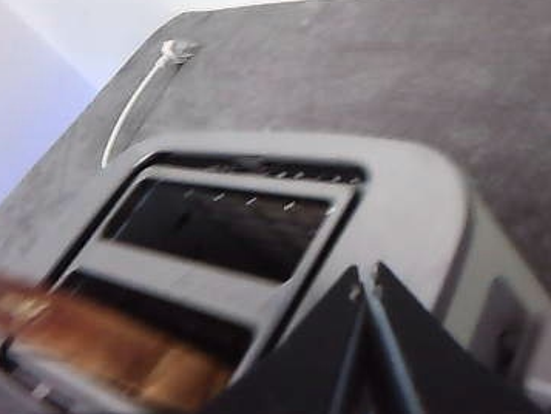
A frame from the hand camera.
Q: Estimate the camera's range to the spot at pixel (437,93).
A: Close to 56.0 cm.
Q: In this picture, how far from the camera is the spot at pixel (253,178)?
A: It's 29.7 cm away.
Q: Estimate depth: the spot at pixel (145,196).
A: Maybe 35.2 cm.
Q: Which one's nearer, the spot at pixel (406,119) or the spot at pixel (159,339)?
A: The spot at pixel (159,339) is closer to the camera.
Q: nearer the camera? the spot at pixel (0,162) or the spot at pixel (482,53)
A: That would be the spot at pixel (482,53).
Q: What's the as-the-crow-flies distance from the spot at pixel (406,119) to the spot at pixel (159,339)?
A: The distance is about 37.7 cm.
